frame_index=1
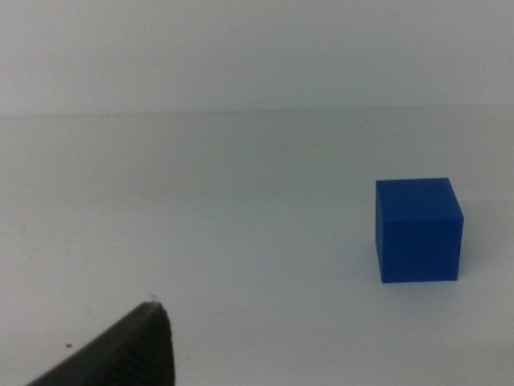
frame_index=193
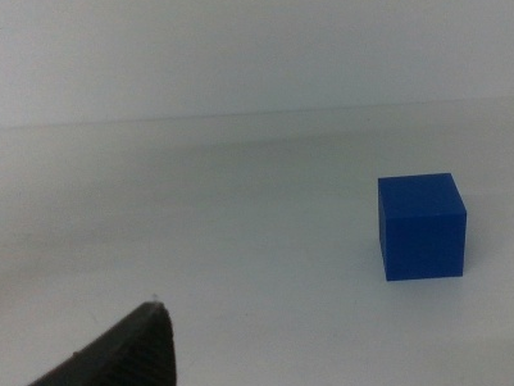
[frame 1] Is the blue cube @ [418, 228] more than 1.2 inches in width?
Yes.
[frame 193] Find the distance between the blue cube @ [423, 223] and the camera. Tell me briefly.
Maybe 14.1 inches.
